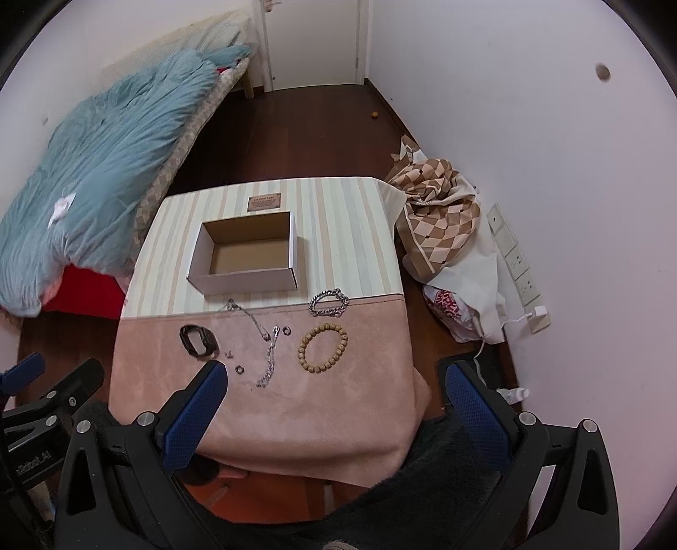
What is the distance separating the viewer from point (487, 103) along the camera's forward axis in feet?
2.032

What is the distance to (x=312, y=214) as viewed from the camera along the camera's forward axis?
0.526 metres

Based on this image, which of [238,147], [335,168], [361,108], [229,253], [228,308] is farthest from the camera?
[361,108]

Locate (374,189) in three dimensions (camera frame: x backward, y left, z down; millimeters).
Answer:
(-565, -87, -225)

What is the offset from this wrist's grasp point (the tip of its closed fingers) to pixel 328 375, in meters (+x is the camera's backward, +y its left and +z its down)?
(-0.252, 0.013, 0.096)

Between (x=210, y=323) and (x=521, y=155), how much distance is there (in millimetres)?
906

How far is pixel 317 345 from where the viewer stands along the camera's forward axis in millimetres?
402

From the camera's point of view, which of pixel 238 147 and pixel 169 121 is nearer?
pixel 169 121

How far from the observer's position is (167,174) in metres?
0.662

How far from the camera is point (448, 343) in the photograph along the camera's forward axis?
846mm

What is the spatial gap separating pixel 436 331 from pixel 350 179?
59.7 cm

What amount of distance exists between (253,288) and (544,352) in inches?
31.00

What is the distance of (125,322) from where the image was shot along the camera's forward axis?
408 mm

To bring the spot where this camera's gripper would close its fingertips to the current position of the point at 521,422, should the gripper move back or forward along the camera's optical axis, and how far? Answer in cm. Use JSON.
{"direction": "back", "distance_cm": 6.9}

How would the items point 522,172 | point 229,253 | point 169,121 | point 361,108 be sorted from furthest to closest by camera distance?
point 361,108 → point 169,121 → point 522,172 → point 229,253

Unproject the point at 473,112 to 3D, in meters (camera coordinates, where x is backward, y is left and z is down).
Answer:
(-0.712, -0.509, -0.654)

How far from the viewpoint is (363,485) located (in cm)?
31.3

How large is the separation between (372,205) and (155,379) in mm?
553

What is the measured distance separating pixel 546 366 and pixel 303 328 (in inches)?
27.74

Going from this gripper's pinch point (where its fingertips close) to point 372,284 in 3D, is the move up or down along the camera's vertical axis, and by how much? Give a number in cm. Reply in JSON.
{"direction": "up", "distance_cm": 4.1}

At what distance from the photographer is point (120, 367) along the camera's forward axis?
36.4 centimetres

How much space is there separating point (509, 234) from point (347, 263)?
0.602 meters

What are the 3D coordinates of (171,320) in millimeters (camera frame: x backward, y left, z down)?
(-415, 308, 62)

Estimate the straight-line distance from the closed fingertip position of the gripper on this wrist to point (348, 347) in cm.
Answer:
27.8

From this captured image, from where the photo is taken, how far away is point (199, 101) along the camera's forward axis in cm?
81.1

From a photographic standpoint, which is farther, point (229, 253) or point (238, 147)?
point (238, 147)

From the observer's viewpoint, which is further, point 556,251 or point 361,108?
point 361,108
